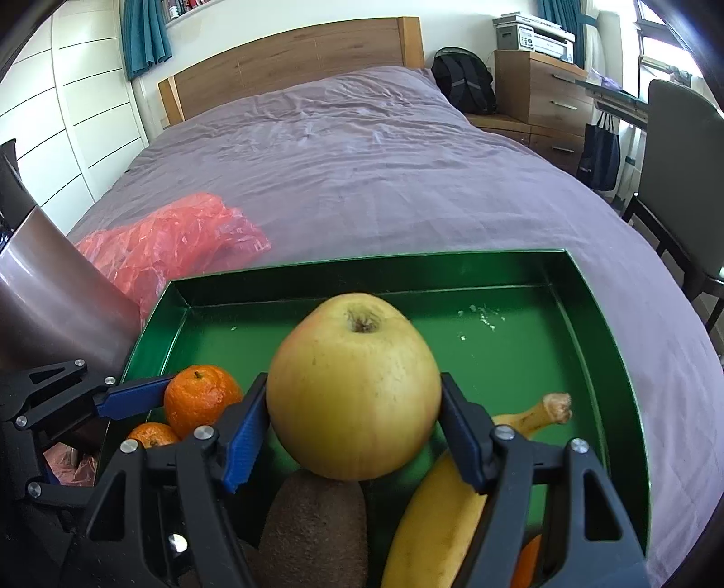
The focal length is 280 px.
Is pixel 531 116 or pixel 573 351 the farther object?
pixel 531 116

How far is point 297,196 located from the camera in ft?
0.987

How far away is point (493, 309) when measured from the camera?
161mm

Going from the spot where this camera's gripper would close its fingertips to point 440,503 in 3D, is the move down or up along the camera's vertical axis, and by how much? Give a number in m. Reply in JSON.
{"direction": "down", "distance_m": 0.034}

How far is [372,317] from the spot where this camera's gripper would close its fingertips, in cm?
4.5

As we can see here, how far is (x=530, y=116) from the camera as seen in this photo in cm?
92.3

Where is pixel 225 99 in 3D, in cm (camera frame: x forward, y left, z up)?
(114.3, 73.3, 116.6)

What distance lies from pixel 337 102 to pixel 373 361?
1.047m

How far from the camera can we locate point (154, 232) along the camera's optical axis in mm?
206

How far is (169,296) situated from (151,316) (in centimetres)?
2.5

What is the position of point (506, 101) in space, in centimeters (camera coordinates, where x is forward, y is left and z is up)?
(104.3, -83.1, 110.0)

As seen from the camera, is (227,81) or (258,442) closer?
(258,442)

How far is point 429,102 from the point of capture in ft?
2.729

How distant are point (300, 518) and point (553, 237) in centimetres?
26.5

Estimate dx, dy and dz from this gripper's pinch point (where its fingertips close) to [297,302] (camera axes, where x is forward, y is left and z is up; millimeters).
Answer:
(58, 39, 38)

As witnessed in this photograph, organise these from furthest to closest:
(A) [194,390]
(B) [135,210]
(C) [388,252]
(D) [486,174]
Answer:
(B) [135,210]
(D) [486,174]
(C) [388,252]
(A) [194,390]

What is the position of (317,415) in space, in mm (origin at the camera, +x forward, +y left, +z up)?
(79, 11, -34)

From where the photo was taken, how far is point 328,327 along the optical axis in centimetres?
9.2

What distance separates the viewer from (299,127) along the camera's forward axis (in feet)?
2.002

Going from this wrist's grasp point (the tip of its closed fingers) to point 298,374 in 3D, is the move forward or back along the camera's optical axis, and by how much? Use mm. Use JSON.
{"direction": "back", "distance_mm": 44}

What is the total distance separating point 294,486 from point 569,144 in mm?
1729

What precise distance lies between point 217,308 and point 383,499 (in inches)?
6.81

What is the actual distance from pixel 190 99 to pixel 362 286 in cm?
181.1

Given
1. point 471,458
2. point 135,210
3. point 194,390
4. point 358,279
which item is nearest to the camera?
point 471,458

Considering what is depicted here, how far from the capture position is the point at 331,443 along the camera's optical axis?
0.078 metres

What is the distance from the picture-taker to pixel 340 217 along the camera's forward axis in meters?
0.252
